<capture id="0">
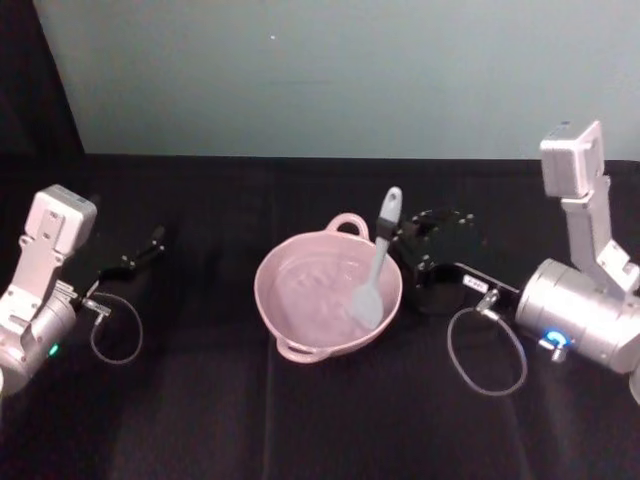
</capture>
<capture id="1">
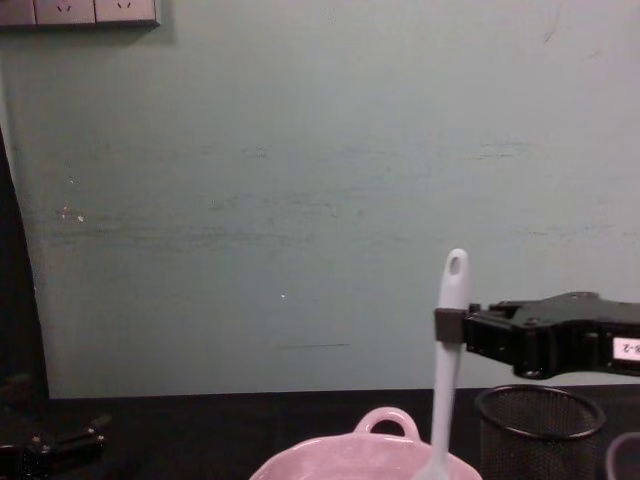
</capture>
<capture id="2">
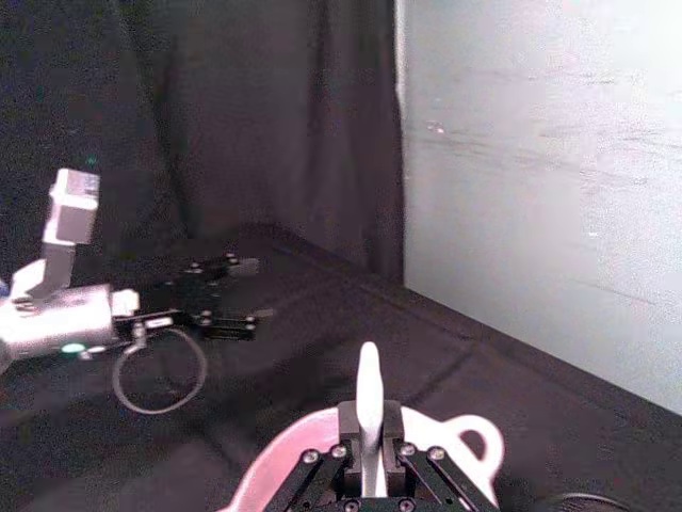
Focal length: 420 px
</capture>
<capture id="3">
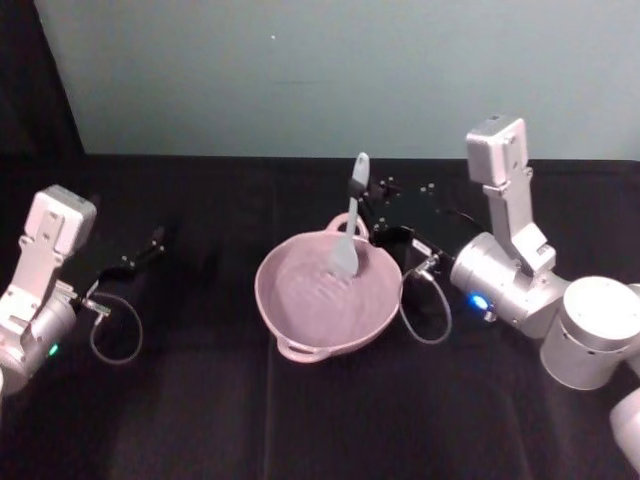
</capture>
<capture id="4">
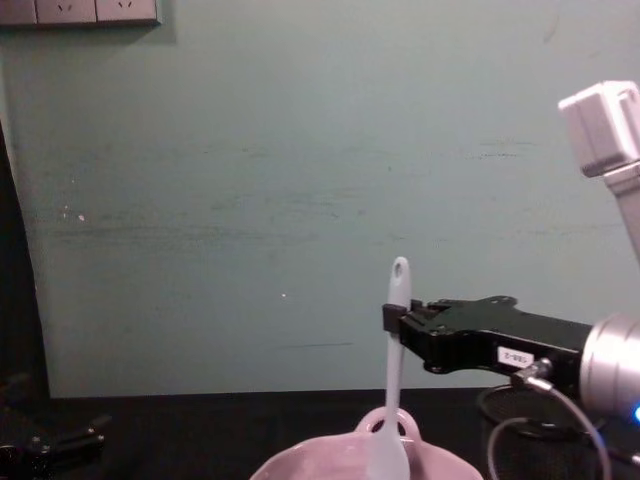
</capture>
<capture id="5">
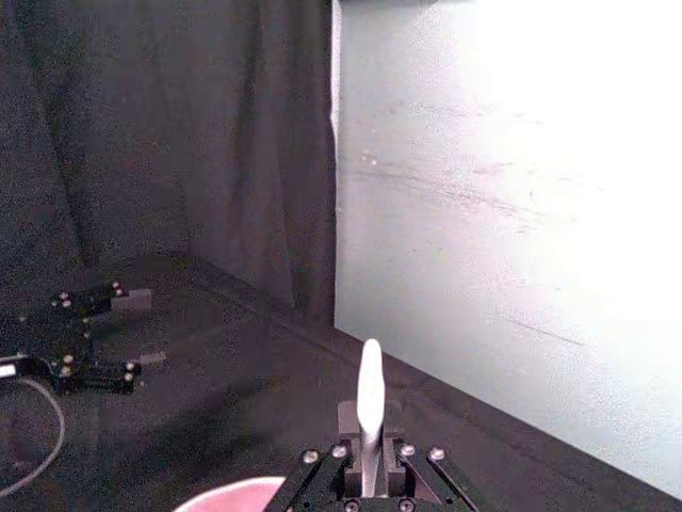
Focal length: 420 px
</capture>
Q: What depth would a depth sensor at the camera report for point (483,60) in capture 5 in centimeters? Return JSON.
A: {"estimate_cm": 64.0}
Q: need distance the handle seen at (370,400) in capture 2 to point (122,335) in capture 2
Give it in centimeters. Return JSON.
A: {"estimate_cm": 34.1}
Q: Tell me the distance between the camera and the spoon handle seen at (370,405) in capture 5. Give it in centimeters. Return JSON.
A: {"estimate_cm": 14.4}
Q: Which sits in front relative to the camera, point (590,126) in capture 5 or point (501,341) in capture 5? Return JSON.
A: {"estimate": "point (590,126) in capture 5"}
